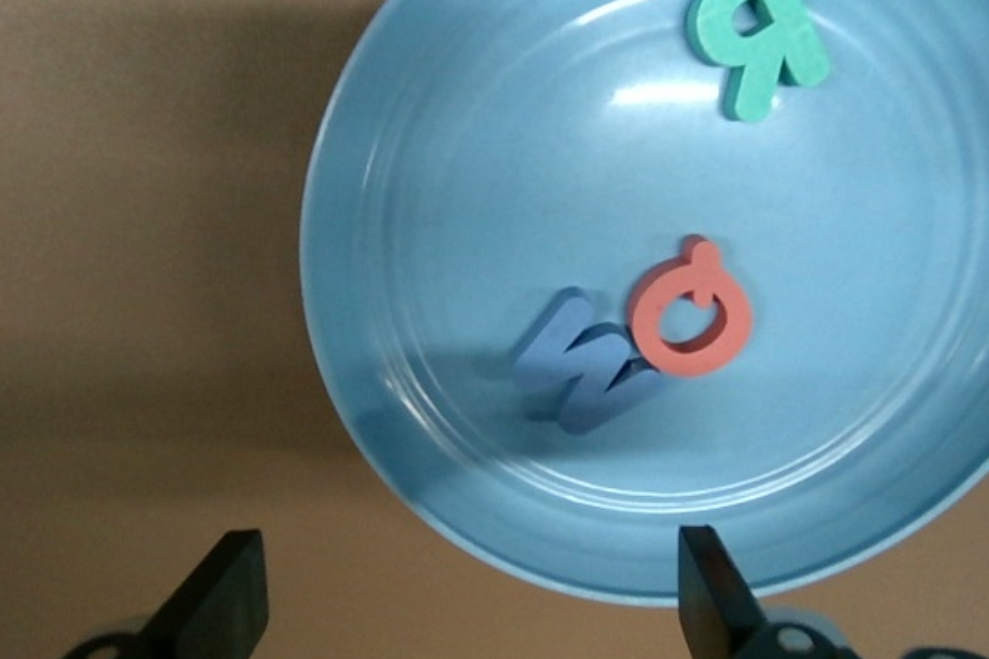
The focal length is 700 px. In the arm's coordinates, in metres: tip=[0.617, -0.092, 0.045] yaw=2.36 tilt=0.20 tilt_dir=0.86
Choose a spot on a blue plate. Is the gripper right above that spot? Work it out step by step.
Blue plate: at (425, 169)
Going straight down, the gripper lands at: (477, 452)
Gap right in the picture: about -0.012 m
Gap up in the picture: about 0.080 m
Picture right, in the arm's axes = (cos(yaw), sin(yaw)) = (cos(2.36), sin(2.36)) = (-0.710, 0.704)
Picture up, in the arm's axes = (-sin(yaw), cos(yaw)) = (-0.704, -0.710)
Move = gap right * picture right + gap up * picture up = -0.012 * (-0.710, 0.704) + 0.080 * (-0.704, -0.710) = (-0.048, -0.065) m
Target = tip + move = (0.617, -0.092) + (-0.048, -0.065) = (0.569, -0.157) m
Distance to move = sqrt((-0.048)^2 + (-0.065)^2) = 0.081 m
Lined up (within 0.02 m)? 0.081 >= 0.02, so no
